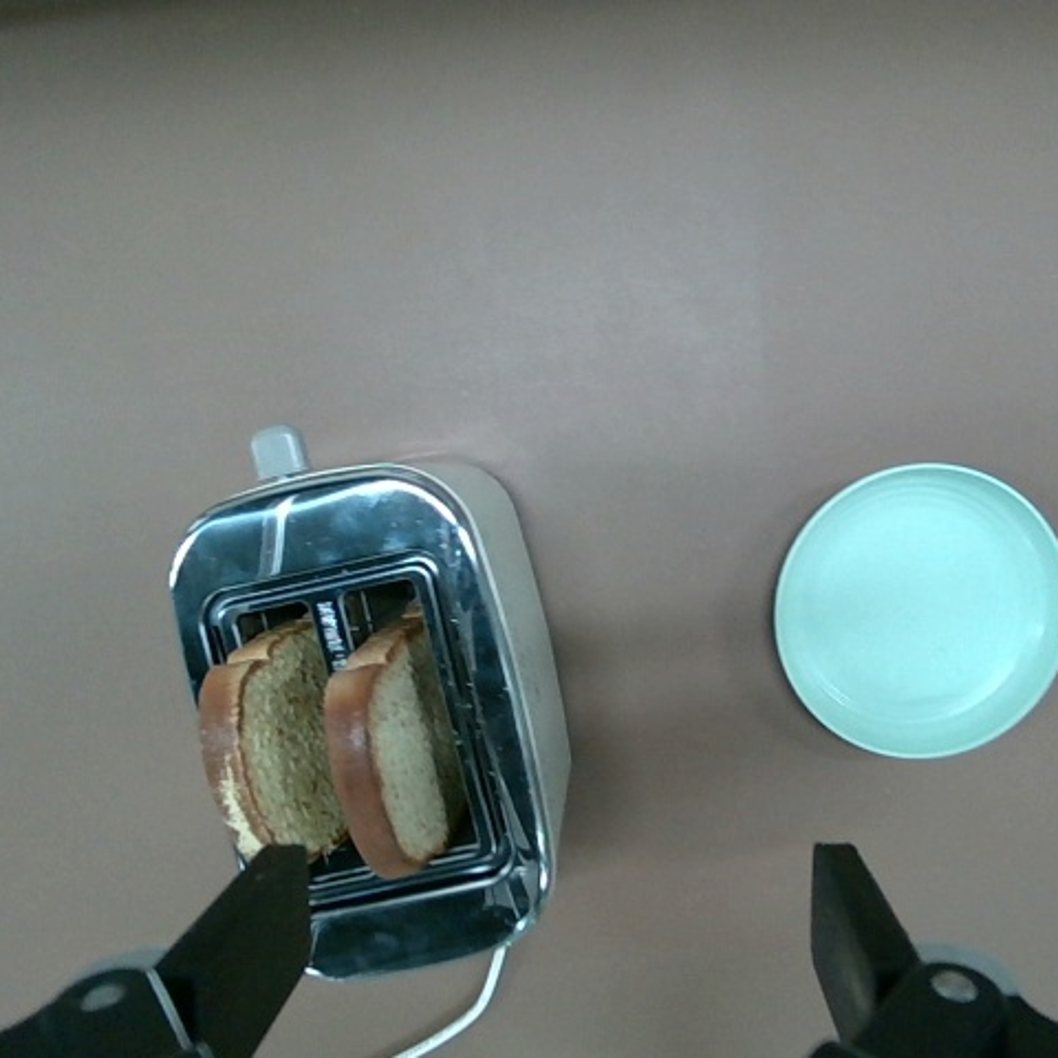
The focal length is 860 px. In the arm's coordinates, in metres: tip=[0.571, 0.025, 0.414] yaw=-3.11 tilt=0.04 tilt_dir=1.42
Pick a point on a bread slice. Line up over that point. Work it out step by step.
Bread slice: at (393, 748)
Spot straight below the gripper: (607, 551)
Gap right in the picture ≈ -0.093 m
Gap up in the picture ≈ -0.057 m
Picture right, in the arm's axes = (cos(yaw), sin(yaw)) = (cos(-3.11), sin(-3.11)) = (-1.000, -0.032)
Picture up, in the arm's axes = (-sin(yaw), cos(yaw)) = (0.032, -1.000)
Move = gap right · picture right + gap up · picture up = -0.093 · (-1.000, -0.032) + (-0.057) · (0.032, -1.000) = (0.091, 0.060) m
New position = tip + move = (0.571, 0.025) + (0.091, 0.060) = (0.662, 0.085) m
Distance to move = √(0.091² + 0.060²) = 0.109 m
Lined up already (within 0.02 m)? 0.109 ≥ 0.02, so no
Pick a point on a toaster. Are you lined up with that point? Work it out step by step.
Toaster: at (342, 549)
Spot straight below the gripper: (607, 551)
Gap right in the picture ≈ -0.118 m
Gap up in the picture ≈ 0.030 m
Picture right, in the arm's axes = (cos(yaw), sin(yaw)) = (cos(-3.11), sin(-3.11)) = (-1.000, -0.032)
Picture up, in the arm's axes = (-sin(yaw), cos(yaw)) = (0.032, -1.000)
Move = gap right · picture right + gap up · picture up = -0.118 · (-1.000, -0.032) + 0.030 · (0.032, -1.000) = (0.119, -0.026) m
New position = tip + move = (0.571, 0.025) + (0.119, -0.026) = (0.690, -0.001) m
Distance to move = √(0.119² + (-0.026)²) = 0.122 m
Lined up (within 0.02 m)? 0.122 ≥ 0.02, so no
